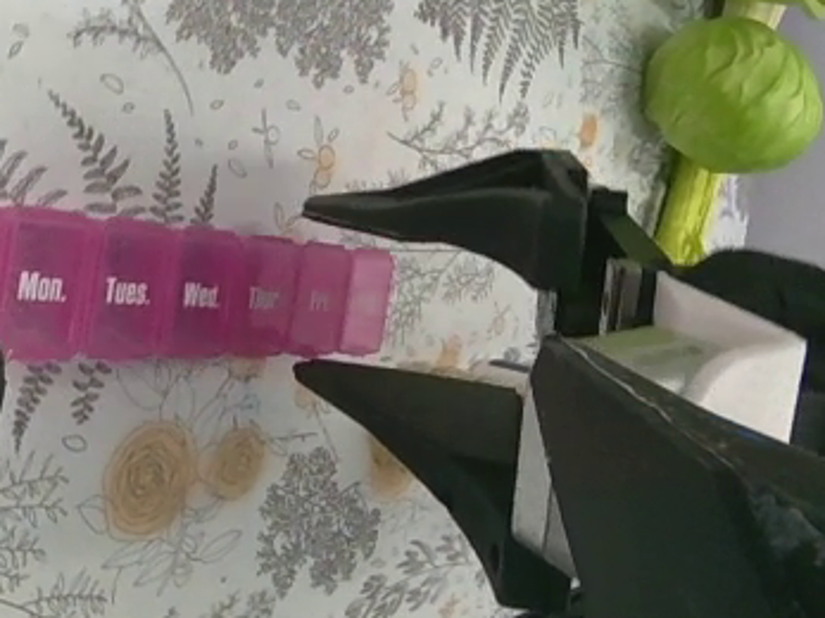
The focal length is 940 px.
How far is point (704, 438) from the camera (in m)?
0.099
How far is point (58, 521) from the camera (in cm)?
28.1
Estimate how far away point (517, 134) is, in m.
0.464
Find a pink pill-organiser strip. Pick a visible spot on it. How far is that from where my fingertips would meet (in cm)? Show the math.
Where the fingertips would meet: at (267, 356), depth ≈ 14.9 cm
Pink pill-organiser strip: at (70, 284), depth ≈ 24.6 cm
Forward = object depth - fingertip depth = 24.6 - 14.9 = 9.7 cm
Right of the fingertips ≈ -5.3 cm
Down from the fingertips ≈ -0.7 cm
Total distance = √(forward² + right² + down²) = √(9.7² + (-5.3)² + (-0.7)²) = 11.1 cm
